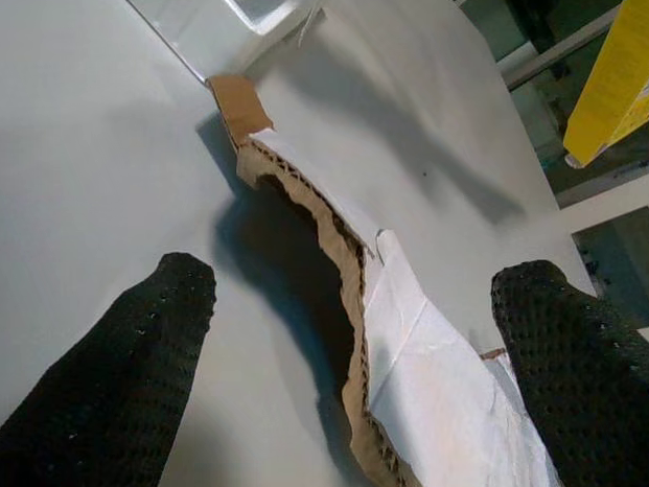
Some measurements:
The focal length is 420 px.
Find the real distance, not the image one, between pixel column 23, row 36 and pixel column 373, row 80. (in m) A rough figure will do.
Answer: 0.22 meters
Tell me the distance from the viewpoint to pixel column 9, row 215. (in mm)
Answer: 100 millimeters
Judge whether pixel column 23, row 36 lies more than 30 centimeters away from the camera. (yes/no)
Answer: no
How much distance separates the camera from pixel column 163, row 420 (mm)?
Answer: 73 millimeters
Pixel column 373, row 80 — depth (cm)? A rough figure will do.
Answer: 30 centimeters
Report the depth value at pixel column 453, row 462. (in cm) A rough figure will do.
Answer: 17 centimeters
